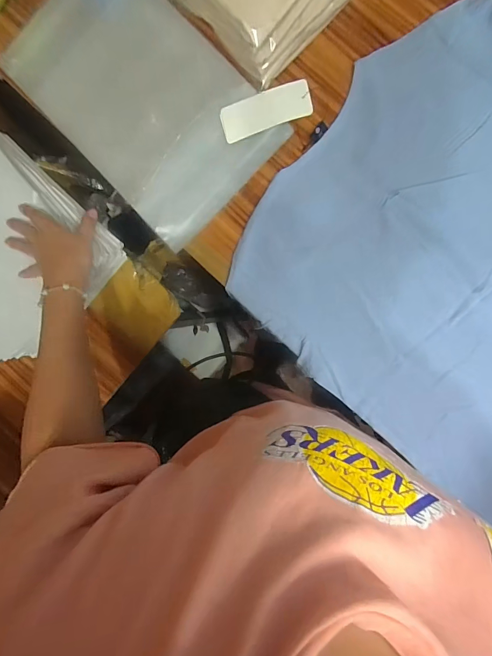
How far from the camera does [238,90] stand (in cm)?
49.3

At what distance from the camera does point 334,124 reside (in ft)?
1.559

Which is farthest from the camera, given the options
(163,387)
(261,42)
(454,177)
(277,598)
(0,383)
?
(163,387)

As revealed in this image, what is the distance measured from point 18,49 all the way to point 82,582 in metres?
0.700

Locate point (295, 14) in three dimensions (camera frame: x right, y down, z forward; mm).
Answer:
(57, -361, 425)

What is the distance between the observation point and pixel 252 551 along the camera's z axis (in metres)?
0.147

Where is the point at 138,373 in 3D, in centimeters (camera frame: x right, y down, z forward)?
(-38.7, 16.4, 129.1)

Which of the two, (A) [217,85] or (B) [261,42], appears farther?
(A) [217,85]

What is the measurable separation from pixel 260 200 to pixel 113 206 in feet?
1.039

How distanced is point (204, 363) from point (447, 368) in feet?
3.286

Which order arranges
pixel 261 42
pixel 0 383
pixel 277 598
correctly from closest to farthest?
1. pixel 277 598
2. pixel 261 42
3. pixel 0 383

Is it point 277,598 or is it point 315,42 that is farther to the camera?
point 315,42

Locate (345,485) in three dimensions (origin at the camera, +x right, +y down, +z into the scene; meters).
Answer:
(0.056, 0.089, 0.198)

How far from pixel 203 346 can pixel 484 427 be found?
1023mm

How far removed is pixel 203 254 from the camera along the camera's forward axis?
0.511m

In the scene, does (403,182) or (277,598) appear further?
(403,182)

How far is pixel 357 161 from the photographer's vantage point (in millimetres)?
469

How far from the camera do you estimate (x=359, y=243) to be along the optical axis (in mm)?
470

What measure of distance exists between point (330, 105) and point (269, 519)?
0.503 metres

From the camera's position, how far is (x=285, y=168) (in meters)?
0.487

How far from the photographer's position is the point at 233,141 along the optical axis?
1.641 ft

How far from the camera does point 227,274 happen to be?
506 millimetres

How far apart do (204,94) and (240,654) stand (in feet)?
1.900
